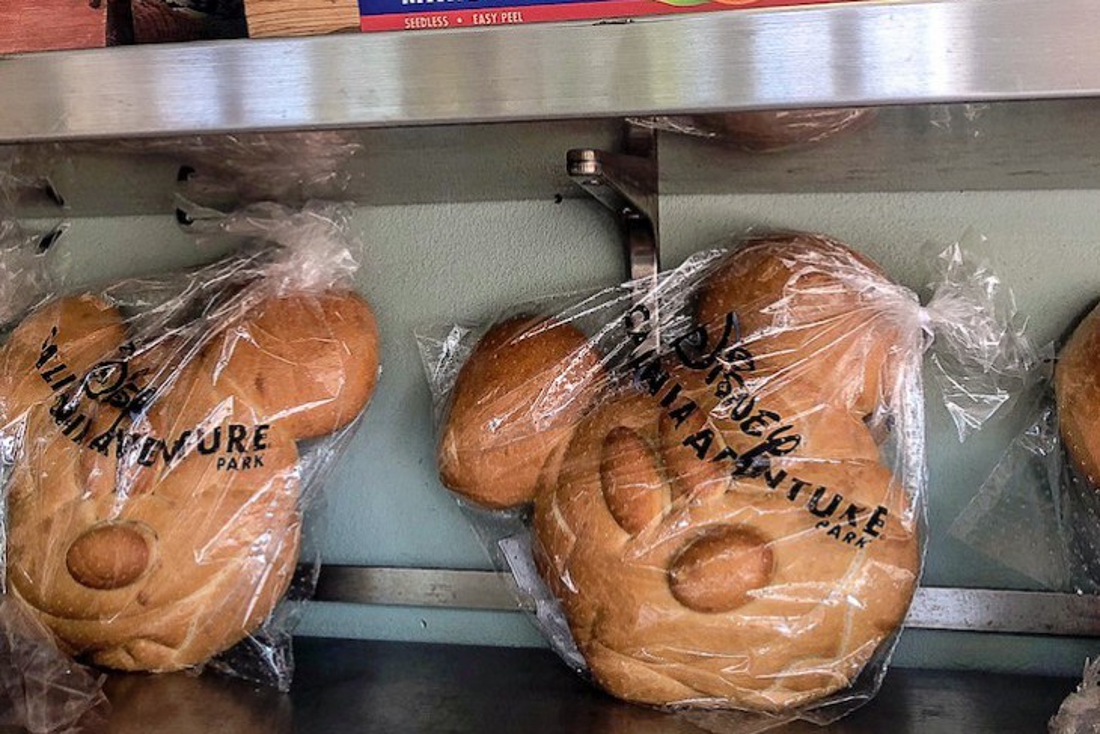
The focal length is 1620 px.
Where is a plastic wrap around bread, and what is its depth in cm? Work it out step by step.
Location: (707, 469)
Endpoints: (445, 415), (919, 514)
Apparent size = √((919 - 445)² + (514 - 415)²) = 484 px
Actual size ≈ 22.6 cm
Depth = focal length × actual size / apparent size = 1620 × 22.6 / 484 = 75.6 cm
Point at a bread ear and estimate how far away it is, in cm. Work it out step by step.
Location: (516, 409)
Endpoints: (463, 495), (567, 324)
Apparent size = √((567 - 463)² + (495 - 324)²) = 200 px
Actual size ≈ 9.7 cm
Depth = focal length × actual size / apparent size = 1620 × 9.7 / 200 = 78.6 cm
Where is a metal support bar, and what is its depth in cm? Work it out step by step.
Location: (627, 193)
Endpoints: (626, 125), (653, 276)
Apparent size = √((653 - 626)² + (276 - 125)²) = 153 px
Actual size ≈ 7.6 cm
Depth = focal length × actual size / apparent size = 1620 × 7.6 / 153 = 80.5 cm
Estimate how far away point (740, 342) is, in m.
0.766
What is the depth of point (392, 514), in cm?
90.5
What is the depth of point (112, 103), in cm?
68.2
